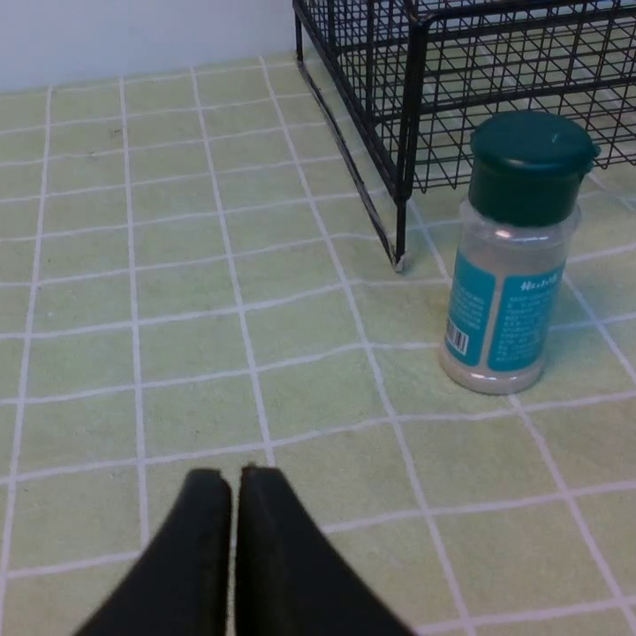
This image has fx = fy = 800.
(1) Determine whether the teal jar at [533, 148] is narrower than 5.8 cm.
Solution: Yes
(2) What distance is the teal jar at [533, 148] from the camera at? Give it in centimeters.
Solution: It's roughly 24.8 cm from the lens.
